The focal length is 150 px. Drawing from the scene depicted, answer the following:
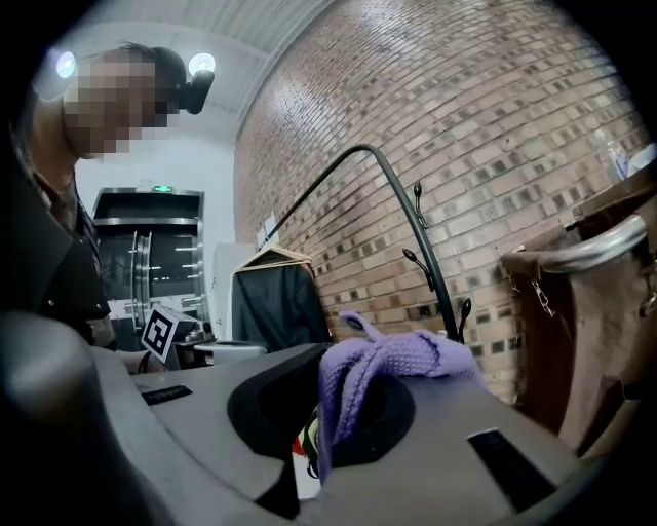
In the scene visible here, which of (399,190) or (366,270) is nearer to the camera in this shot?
(399,190)

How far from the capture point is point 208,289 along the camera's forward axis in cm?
188.3

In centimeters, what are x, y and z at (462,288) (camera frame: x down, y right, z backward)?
(8.6, 44.6, -42.3)

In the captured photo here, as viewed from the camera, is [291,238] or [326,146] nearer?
[326,146]

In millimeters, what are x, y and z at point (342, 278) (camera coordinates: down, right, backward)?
(84, 68, -794)

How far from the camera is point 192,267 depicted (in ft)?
6.222

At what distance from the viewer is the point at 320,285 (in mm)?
912

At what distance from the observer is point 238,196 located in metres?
2.231

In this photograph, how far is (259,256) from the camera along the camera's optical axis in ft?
2.795

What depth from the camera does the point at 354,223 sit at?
28.66 inches

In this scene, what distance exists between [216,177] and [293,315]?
323.3cm

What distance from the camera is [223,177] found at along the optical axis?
2.507 metres

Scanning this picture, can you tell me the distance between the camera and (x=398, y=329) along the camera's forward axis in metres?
0.587

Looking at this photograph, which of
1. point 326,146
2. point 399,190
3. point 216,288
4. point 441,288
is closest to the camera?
point 441,288

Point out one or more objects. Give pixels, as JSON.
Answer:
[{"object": "purple knitted strap", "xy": [385, 360]}]

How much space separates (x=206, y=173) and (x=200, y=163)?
0.309m

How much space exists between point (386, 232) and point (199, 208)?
291.3 centimetres

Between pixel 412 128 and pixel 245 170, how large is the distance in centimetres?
239.7
